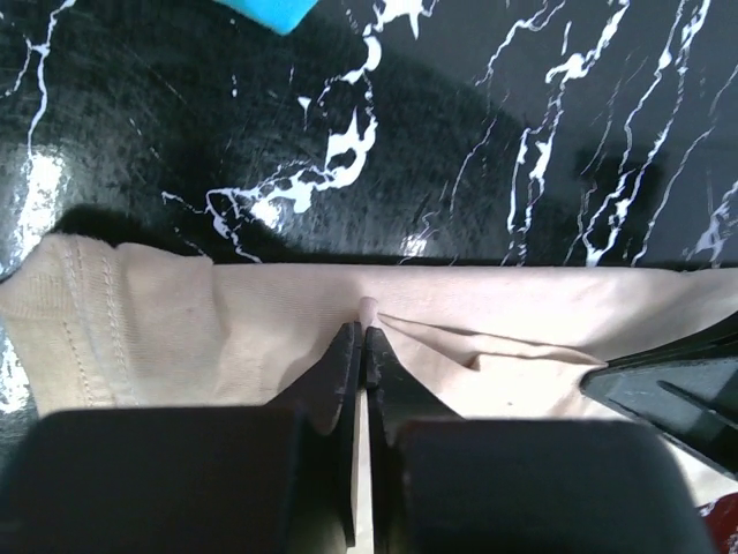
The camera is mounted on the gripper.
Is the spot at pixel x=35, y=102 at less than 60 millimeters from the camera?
no
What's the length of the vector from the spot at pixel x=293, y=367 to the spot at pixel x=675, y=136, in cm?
About 22.1 centimeters.
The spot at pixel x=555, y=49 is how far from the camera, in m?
Roughly 0.180 meters.
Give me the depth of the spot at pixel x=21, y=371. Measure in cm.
Its depth is about 13.8 centimeters.
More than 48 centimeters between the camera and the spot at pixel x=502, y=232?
no
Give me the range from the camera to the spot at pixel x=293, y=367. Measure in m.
I'd estimate 0.165 meters.
